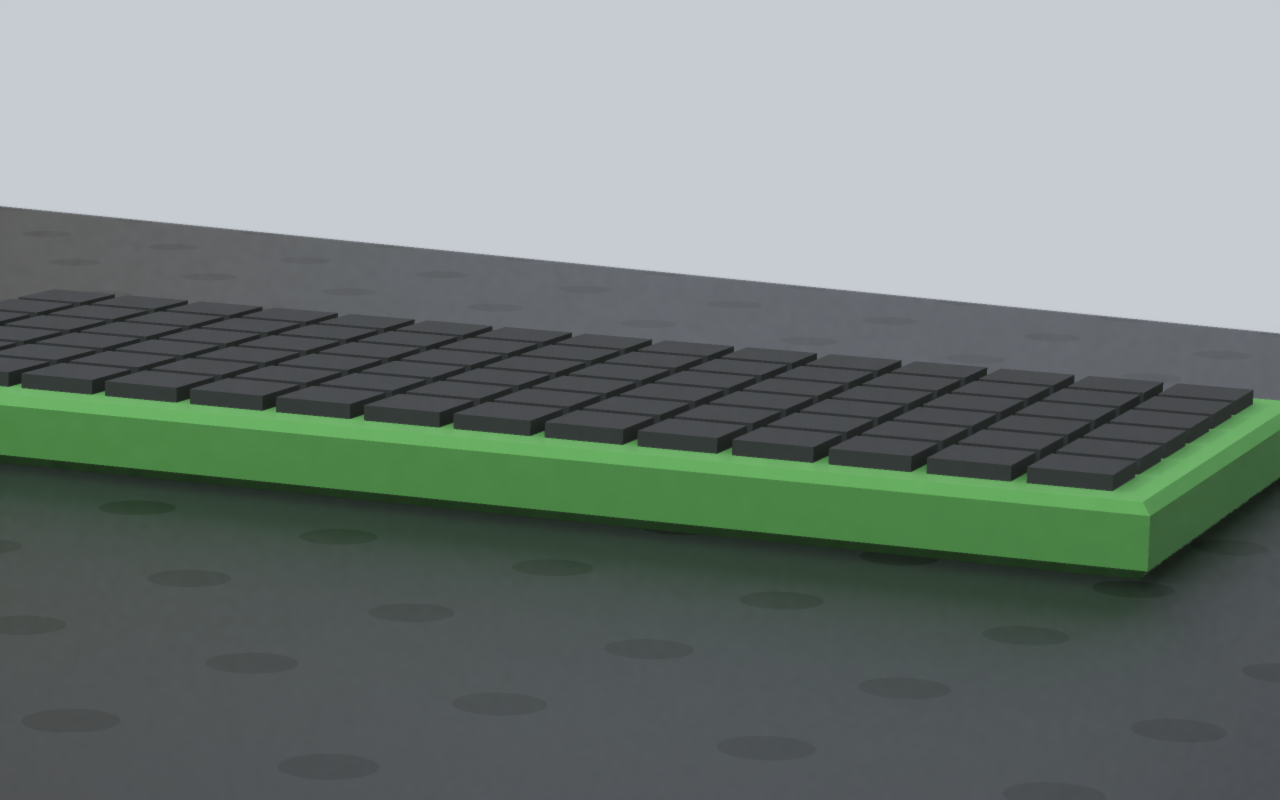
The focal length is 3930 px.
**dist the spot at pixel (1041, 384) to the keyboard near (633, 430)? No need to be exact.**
10 cm

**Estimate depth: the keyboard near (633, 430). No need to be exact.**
75 cm

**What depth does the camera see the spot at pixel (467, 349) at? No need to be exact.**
83 cm

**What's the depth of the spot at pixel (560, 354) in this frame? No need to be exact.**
83 cm

